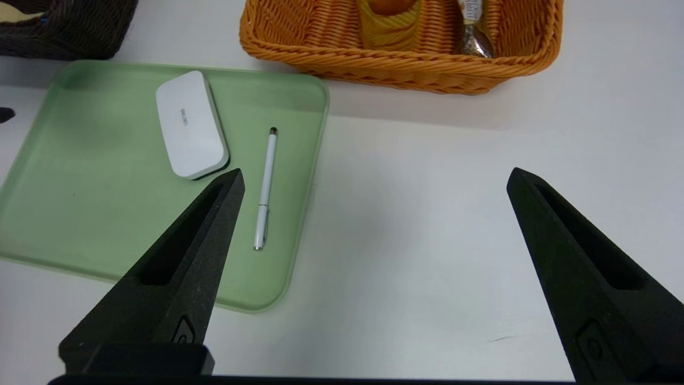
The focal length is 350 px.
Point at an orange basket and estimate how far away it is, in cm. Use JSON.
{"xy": [297, 32], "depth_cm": 41.2}
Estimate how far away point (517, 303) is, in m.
0.31
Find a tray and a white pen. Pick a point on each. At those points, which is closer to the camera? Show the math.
Tray: pixel (96, 195), depth ≈ 40.5 cm
White pen: pixel (262, 217), depth ≈ 36.0 cm
Comparison: 36.0 < 40.5
Closer: white pen
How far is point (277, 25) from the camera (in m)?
0.38
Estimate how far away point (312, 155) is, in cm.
38.0
